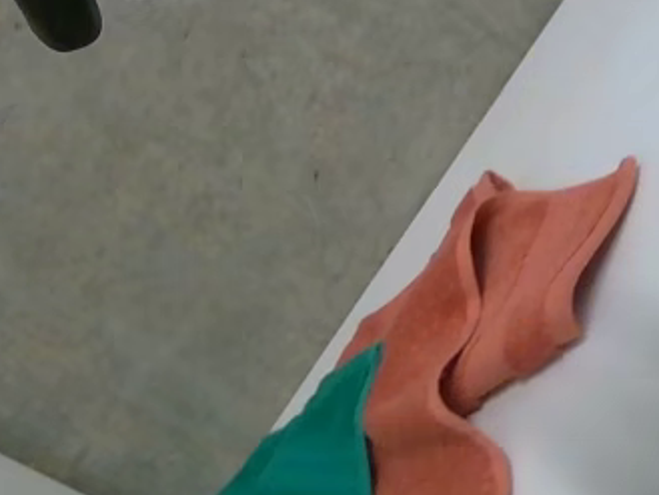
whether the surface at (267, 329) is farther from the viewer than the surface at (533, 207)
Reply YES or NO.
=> YES
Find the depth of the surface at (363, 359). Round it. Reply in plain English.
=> I'd estimate 51 cm.
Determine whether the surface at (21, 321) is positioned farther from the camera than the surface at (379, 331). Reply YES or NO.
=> YES
